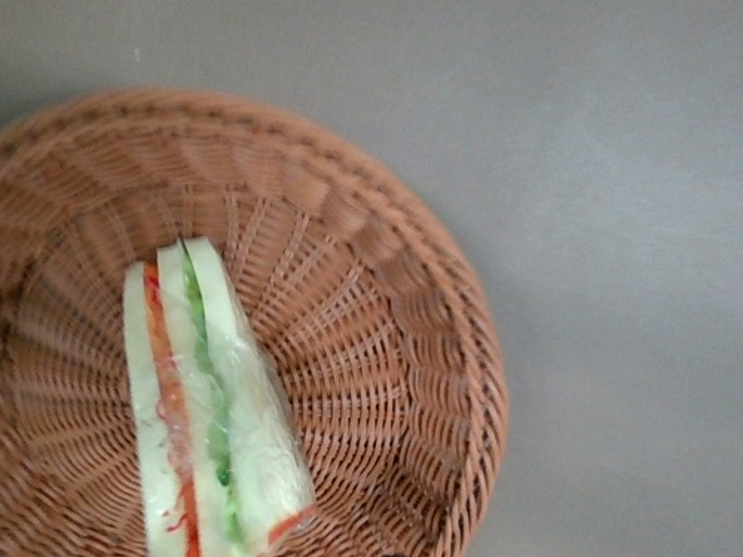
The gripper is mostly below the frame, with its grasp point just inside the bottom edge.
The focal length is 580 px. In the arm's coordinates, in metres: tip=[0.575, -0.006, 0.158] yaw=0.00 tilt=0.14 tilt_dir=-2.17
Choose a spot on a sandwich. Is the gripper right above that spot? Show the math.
Sandwich: pixel (208, 421)
Going straight down, the gripper lands at: (274, 442)
Offset right in the image ≈ -0.024 m
Offset up in the image ≈ 0.010 m
Image right, in the arm's axes = (cos(yaw), sin(yaw)) = (cos(0.00), sin(0.00)) = (1.000, 0.000)
Image up, in the arm's axes = (-sin(yaw), cos(yaw)) = (0.000, 1.000)
Move = offset right × image right + offset up × image up = -0.024 × (1.000, 0.000) + 0.010 × (0.000, 1.000) = (-0.024, 0.010) m
Goal = tip + move = (0.575, -0.006) + (-0.024, 0.010) = (0.551, 0.004) m
Length of the move = √((-0.024)² + 0.010²) = 0.026 m
Lined up (within 0.02 m)? 0.026 ≥ 0.02, so no
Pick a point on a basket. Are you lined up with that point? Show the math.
Basket: pixel (410, 357)
Going straight down, the gripper lands at: (274, 442)
Offset right in the image ≈ 0.060 m
Offset up in the image ≈ 0.010 m
Image right, in the arm's axes = (cos(yaw), sin(yaw)) = (cos(0.00), sin(0.00)) = (1.000, 0.000)
Image up, in the arm's axes = (-sin(yaw), cos(yaw)) = (0.000, 1.000)
Move = offset right × image right + offset up × image up = 0.060 × (1.000, 0.000) + 0.010 × (0.000, 1.000) = (0.060, 0.010) m
Goal = tip + move = (0.575, -0.006) + (0.060, 0.010) = (0.635, 0.004) m
Length of the move = √(0.060² + 0.010²) = 0.061 m
Lined up (within 0.02 m)? 0.061 ≥ 0.02, so no
